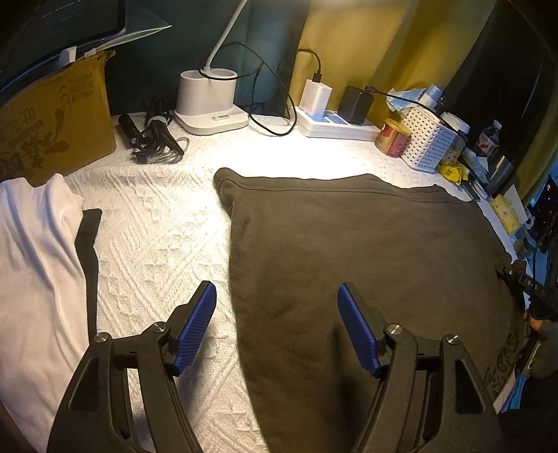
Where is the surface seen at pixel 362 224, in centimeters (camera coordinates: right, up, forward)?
(8.5, 0.6, 20.4)

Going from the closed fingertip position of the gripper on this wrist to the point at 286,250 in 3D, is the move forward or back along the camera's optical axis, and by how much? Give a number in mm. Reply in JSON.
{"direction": "forward", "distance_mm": 29}

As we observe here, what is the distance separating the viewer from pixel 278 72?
0.935 feet

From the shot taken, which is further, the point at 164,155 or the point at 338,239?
the point at 164,155

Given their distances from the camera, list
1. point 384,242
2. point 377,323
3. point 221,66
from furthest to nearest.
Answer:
1. point 221,66
2. point 384,242
3. point 377,323

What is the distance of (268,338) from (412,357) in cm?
8.6

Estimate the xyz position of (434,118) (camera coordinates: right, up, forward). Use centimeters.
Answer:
(29.5, 21.0, 27.9)

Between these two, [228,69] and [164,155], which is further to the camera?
[228,69]

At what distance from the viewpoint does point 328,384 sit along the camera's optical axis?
106mm

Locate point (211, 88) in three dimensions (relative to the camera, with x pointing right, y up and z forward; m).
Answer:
(-0.092, 0.198, 0.242)

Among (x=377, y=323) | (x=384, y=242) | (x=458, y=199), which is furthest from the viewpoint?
(x=458, y=199)

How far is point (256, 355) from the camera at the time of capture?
4.48 inches

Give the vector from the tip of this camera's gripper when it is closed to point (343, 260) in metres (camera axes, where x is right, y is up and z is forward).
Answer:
(0.053, 0.011, 0.035)

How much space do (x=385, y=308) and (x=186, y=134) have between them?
30.2 cm

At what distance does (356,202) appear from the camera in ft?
0.742

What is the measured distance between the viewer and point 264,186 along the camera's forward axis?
20.5 centimetres

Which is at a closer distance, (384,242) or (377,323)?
(377,323)

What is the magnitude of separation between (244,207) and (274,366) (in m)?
0.124

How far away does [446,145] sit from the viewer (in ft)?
1.026

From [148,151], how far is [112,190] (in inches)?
2.55

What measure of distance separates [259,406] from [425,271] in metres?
0.210

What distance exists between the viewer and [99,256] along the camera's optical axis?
126 mm

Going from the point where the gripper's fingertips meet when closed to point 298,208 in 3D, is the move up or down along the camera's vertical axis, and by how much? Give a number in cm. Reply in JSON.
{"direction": "up", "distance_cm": 5.5}

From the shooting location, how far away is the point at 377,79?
306 millimetres

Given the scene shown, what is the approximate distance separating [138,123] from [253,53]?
0.203 meters

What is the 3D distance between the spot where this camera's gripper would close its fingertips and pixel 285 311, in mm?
19

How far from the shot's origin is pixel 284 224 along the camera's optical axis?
17.6 cm
